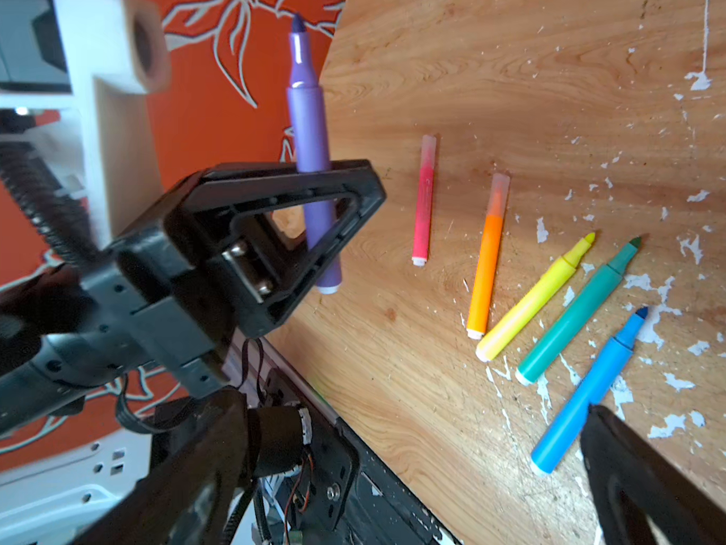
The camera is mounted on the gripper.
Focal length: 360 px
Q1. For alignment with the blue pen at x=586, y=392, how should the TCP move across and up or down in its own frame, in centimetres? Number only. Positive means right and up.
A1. (10.8, -10.3)

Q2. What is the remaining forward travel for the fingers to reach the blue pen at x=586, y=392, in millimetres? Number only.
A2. 97

